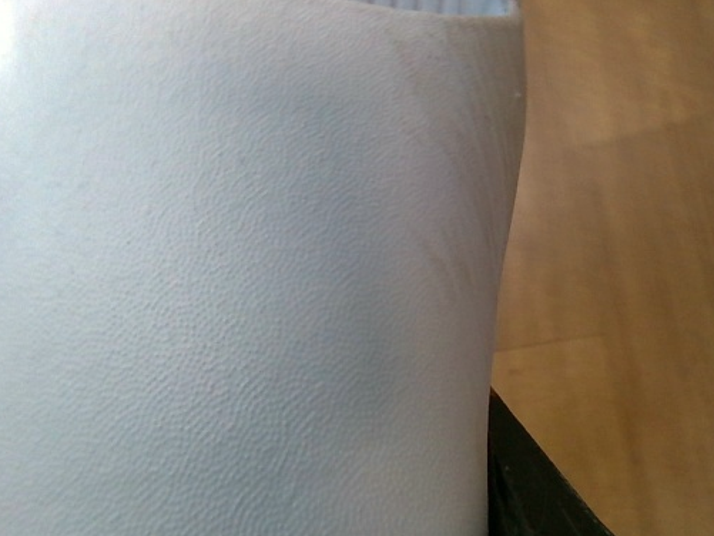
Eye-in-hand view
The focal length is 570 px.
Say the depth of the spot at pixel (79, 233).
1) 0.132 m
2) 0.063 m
2)
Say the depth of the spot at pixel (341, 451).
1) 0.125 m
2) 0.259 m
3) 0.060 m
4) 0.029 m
3)
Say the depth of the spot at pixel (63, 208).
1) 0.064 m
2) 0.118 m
1)
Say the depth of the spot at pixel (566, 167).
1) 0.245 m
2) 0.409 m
2)
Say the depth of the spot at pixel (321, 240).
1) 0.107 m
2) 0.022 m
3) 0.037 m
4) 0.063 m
4)
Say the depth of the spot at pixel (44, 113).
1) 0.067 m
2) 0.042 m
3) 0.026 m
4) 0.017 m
1)
